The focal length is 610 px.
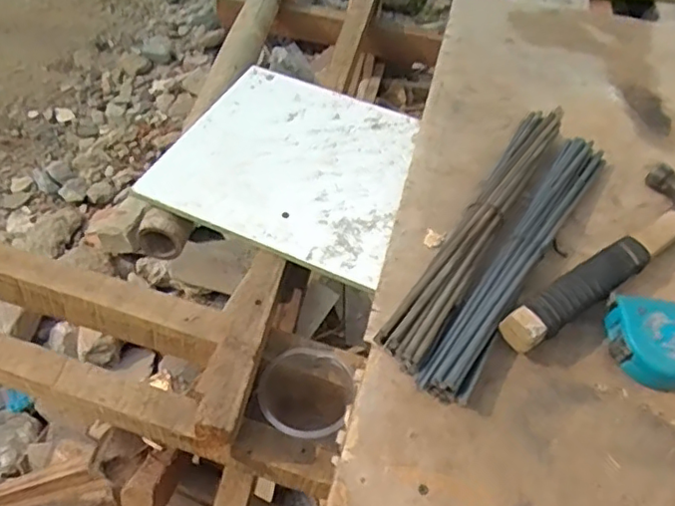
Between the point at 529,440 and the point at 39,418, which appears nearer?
the point at 529,440

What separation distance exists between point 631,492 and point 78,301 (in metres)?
0.535

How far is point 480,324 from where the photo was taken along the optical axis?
1.786 ft

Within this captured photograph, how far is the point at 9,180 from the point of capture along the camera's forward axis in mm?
1897

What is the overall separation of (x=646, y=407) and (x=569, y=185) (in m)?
0.256

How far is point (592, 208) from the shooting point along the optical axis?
70.2 cm

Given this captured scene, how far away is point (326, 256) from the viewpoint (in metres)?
0.616

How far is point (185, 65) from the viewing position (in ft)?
8.641

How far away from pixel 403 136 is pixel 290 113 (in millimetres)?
146

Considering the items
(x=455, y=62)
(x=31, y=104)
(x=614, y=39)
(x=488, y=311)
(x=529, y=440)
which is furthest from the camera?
(x=31, y=104)

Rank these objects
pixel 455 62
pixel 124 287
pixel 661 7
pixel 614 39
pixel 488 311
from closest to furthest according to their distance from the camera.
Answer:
pixel 488 311, pixel 124 287, pixel 455 62, pixel 614 39, pixel 661 7

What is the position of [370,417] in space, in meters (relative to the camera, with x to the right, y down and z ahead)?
(0.027, 0.135, 0.500)

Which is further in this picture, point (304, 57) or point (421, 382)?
point (304, 57)

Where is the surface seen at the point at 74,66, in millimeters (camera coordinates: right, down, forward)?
(-1101, -782, 2495)

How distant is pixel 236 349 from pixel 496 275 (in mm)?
253

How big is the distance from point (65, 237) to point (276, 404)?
1352 mm

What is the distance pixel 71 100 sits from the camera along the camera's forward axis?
2343mm

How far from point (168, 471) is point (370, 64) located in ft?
7.026

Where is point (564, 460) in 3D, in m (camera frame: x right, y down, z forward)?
(0.181, 0.166, 0.493)

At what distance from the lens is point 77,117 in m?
2.209

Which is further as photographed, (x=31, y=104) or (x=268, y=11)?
(x=31, y=104)

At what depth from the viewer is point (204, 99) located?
0.800m

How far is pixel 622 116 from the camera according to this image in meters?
0.836
